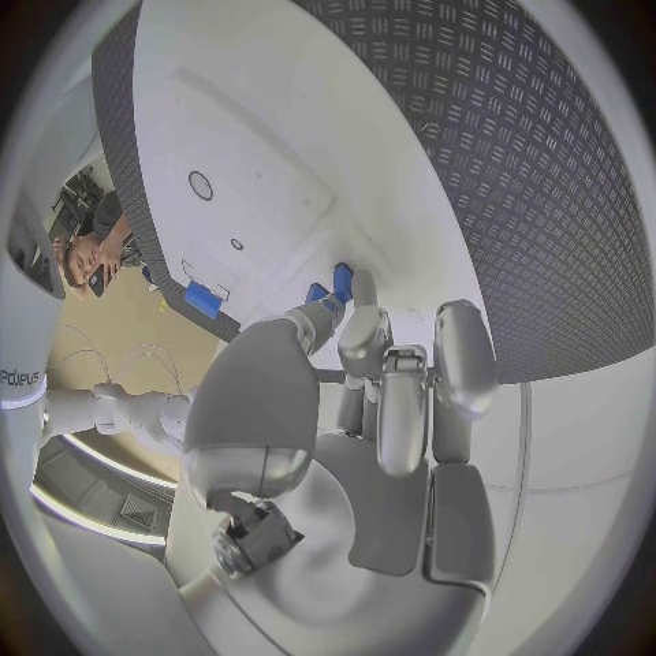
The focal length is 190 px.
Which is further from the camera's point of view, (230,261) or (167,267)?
(167,267)

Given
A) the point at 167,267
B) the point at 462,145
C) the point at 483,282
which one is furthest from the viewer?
the point at 167,267

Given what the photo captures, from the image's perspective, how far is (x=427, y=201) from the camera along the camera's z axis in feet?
0.282

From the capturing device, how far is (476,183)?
0.071 meters

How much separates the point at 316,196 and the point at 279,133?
35 mm

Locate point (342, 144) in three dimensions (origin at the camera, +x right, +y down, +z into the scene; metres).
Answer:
(0.005, -0.073, 0.074)

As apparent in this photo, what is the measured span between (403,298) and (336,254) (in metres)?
0.065

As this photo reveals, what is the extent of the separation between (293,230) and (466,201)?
11.2cm

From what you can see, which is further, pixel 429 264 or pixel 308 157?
pixel 429 264

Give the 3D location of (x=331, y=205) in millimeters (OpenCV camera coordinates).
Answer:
(0, -59, 101)

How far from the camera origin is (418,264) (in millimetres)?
120

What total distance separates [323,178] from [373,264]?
0.060m

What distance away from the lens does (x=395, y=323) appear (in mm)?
183

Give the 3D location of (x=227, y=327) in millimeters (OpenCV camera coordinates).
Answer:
(-266, -3, 432)

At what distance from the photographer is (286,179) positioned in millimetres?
91

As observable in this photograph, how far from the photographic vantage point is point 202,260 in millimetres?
177

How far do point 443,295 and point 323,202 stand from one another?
0.109 meters

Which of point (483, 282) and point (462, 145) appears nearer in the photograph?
point (462, 145)

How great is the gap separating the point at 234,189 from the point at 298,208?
4.7cm

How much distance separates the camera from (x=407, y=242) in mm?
109

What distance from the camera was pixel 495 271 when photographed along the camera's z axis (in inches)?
4.07

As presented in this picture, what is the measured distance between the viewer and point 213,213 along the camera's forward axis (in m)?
0.123

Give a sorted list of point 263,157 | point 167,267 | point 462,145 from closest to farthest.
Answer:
point 462,145, point 263,157, point 167,267
